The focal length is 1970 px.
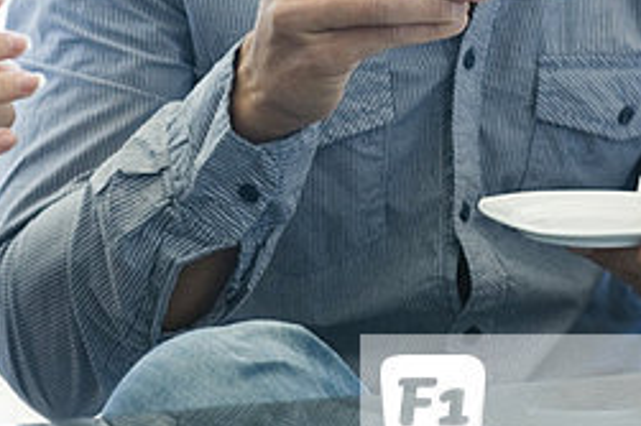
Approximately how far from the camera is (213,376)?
1.04 meters

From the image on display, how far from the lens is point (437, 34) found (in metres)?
1.24

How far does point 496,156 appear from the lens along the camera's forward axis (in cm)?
160

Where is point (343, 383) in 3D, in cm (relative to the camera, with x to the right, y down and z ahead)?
(1, 10, 112)

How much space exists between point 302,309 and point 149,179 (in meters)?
0.22

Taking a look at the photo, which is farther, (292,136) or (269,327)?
(292,136)

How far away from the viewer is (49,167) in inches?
59.3

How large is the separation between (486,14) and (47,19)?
1.15 ft

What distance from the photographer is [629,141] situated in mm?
1638

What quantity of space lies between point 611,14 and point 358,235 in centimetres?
28

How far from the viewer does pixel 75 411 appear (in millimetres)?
1549

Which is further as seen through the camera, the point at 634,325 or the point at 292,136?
the point at 634,325

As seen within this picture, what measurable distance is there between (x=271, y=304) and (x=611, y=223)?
1.28 ft

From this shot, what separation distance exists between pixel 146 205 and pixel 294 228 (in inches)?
7.5

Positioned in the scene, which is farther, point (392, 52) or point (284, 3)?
point (392, 52)

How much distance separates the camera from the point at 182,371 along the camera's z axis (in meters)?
1.05

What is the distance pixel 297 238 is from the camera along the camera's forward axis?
1.56 metres

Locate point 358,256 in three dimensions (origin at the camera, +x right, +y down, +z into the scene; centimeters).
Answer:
(3, 3, 157)

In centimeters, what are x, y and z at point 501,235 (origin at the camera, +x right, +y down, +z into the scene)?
(14, 2, 158)

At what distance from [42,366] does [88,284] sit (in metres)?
0.10

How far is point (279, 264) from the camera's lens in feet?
5.14

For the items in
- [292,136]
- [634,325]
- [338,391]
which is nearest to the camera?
[338,391]

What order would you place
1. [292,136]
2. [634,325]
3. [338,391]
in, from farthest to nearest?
[634,325]
[292,136]
[338,391]
